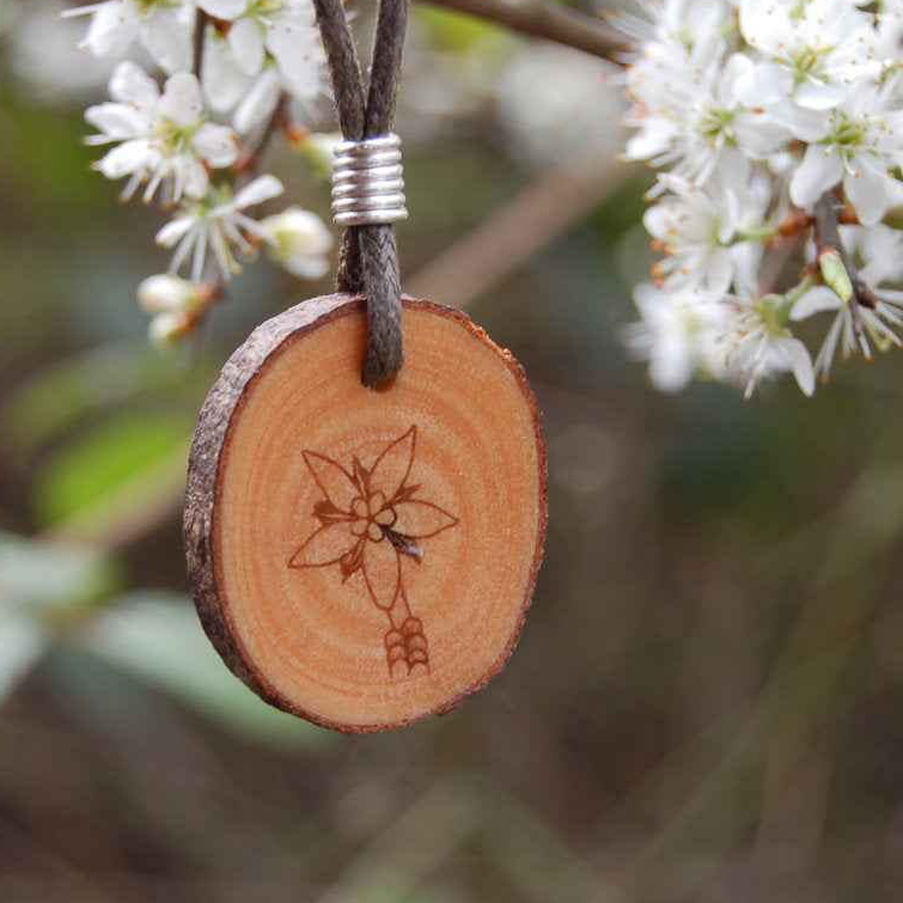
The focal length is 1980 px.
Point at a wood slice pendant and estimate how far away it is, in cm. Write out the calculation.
Position in the image: (367, 513)
Endpoints: (353, 728), (360, 301)
Size in pixels = sqrt((360 - 353)^2 + (728 - 301)^2) = 427 px
Real size: about 3.2 cm
Depth = focal length * real size / size in pixels = 1980 * 3.2 / 427 = 14.8 cm
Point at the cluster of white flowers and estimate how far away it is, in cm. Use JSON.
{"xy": [205, 78], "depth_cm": 17.9}
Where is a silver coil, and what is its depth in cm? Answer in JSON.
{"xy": [368, 182], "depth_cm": 14.8}
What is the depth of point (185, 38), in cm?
17.9
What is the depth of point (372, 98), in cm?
14.8
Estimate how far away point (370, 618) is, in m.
0.150
